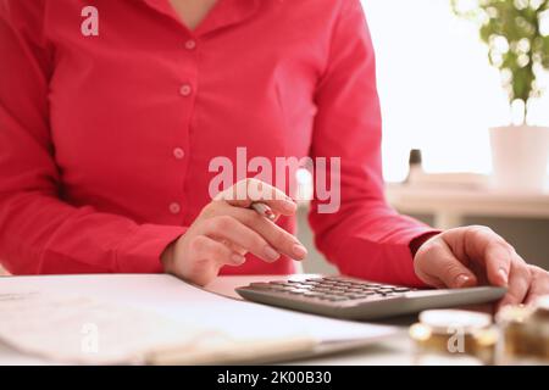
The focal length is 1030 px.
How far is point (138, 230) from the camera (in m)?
0.81
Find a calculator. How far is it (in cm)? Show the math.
Position in the image: (360, 297)
Opposite edges: (236, 290), (497, 300)
Size in the image = sqrt((497 - 236)**2 + (300 - 290)**2) = 261 px
True size ~ 15.8 cm
Depth = focal length * true size / size in the image = 1030 * 15.8 / 261 = 62.4 cm
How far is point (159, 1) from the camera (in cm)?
93.0
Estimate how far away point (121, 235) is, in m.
0.82
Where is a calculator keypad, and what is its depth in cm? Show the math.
Position in the image: (331, 289)
Opposite edges: (249, 285), (412, 290)
Size in the image = sqrt((412 - 249)**2 + (290 - 285)**2) = 163 px
True size ~ 10.3 cm
Depth = focal length * true size / size in the image = 1030 * 10.3 / 163 = 65.1 cm
